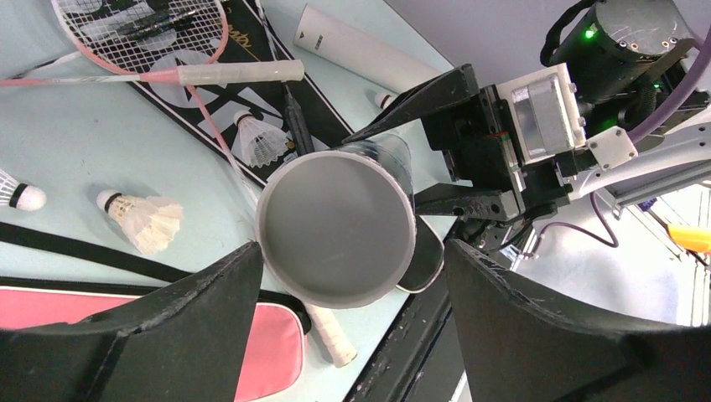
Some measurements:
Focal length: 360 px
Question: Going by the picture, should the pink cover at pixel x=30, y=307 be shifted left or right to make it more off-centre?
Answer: Left.

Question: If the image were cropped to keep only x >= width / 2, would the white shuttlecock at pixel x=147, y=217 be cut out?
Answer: Yes.

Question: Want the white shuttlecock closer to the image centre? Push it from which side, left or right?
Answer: Left.

